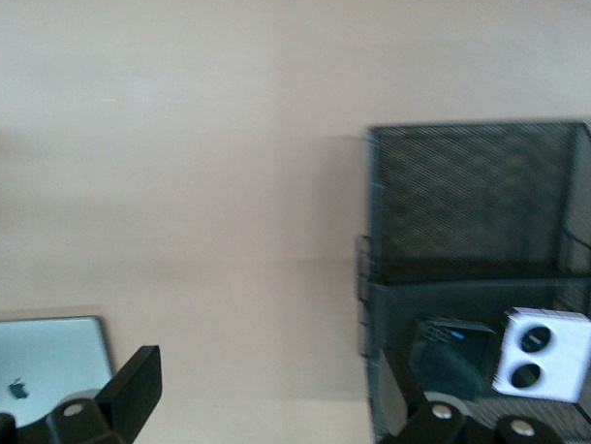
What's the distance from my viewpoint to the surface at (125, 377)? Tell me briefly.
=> Its depth is about 5 inches.
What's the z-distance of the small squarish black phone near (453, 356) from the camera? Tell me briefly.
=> I'd say 14 inches.
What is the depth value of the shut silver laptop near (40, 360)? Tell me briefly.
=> 22 inches, roughly.
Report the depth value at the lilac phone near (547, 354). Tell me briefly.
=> Estimated at 14 inches.
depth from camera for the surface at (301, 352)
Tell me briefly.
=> It's 21 inches away.
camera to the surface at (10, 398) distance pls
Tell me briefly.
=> Around 23 inches.
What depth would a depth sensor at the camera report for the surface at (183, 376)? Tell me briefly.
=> Its depth is about 22 inches.
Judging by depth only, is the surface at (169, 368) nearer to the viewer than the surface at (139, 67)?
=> no
